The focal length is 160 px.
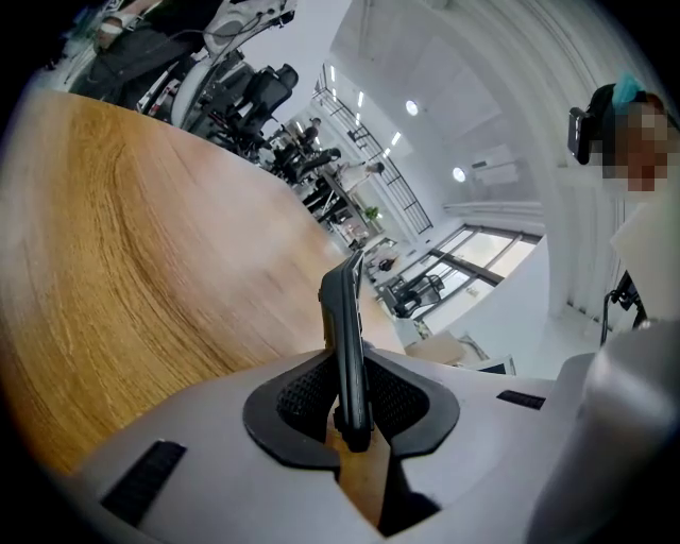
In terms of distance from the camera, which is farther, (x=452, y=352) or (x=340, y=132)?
(x=340, y=132)

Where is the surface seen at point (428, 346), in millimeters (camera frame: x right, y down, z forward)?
(1436, 1305, 2417)

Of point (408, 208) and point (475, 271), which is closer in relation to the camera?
point (475, 271)

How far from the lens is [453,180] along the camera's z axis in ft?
15.734

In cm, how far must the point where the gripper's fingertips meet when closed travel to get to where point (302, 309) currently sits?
13.8

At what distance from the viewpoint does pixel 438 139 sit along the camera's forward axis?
13.149 feet

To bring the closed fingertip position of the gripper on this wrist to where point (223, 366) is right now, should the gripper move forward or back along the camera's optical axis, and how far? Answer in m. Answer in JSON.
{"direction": "back", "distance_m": 0.020}

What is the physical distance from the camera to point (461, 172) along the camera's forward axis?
165.17 inches

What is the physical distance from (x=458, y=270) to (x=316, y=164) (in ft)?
14.446

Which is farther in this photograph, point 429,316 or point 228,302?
point 429,316

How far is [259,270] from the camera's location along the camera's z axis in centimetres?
19.9

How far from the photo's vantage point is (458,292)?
349.9cm

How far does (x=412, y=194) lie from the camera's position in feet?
18.894

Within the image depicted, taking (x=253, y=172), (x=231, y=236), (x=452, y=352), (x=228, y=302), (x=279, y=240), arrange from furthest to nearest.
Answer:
(x=452, y=352), (x=253, y=172), (x=279, y=240), (x=231, y=236), (x=228, y=302)

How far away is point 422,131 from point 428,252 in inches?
173.15

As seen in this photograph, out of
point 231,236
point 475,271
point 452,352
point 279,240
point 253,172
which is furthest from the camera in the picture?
point 475,271

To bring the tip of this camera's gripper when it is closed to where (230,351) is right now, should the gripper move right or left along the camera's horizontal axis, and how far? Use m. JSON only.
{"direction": "left", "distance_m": 0.096}

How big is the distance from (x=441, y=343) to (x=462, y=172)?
5.381m

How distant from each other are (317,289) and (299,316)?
110 mm

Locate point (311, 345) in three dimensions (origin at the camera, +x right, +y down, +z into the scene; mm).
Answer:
(-42, 97, 194)

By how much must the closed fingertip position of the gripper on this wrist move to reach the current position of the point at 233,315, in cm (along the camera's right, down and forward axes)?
(-10.8, -1.3, 1.5)

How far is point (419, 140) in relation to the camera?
456.8 cm

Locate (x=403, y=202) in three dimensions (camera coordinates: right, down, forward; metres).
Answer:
(2.306, -2.679, 5.846)

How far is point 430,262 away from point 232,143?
5834 millimetres

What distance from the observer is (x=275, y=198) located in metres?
0.465

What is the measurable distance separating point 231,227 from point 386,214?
663.7cm

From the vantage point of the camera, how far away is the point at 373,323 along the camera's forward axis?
0.529 metres
